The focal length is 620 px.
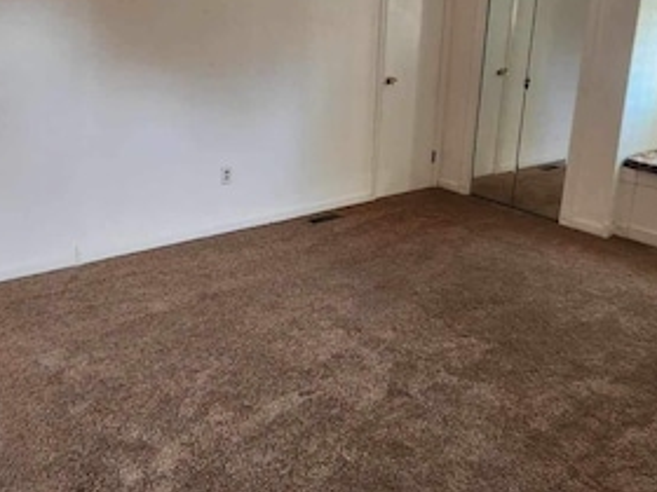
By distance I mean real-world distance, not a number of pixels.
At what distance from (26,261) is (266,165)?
160 cm

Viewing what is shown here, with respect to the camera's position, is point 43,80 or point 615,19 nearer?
point 43,80

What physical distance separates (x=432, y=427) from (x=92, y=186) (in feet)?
7.06

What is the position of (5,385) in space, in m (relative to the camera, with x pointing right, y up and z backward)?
(-1.26, -0.53, -2.36)

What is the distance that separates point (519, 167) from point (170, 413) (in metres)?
3.54

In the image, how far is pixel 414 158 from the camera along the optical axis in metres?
4.98

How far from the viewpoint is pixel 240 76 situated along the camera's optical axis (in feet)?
12.1

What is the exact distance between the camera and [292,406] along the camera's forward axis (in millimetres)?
2396

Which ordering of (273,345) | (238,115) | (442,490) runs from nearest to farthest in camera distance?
(442,490)
(273,345)
(238,115)

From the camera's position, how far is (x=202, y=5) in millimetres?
3385

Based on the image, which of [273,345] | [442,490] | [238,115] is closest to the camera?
[442,490]

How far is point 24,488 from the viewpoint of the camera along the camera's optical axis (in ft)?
6.30

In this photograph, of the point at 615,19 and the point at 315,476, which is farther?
the point at 615,19

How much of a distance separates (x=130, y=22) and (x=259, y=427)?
2194mm

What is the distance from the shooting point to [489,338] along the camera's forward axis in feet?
9.68

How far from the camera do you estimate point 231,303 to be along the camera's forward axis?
10.1 feet

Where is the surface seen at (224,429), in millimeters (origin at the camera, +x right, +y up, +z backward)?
(-383, -619, -2242)

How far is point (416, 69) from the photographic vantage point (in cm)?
467

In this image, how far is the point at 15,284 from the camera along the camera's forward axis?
3117 mm

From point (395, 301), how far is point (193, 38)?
1843 millimetres

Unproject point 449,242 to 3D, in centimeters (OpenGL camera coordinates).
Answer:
(72, 6, -402)

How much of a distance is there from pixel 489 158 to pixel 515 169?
208mm
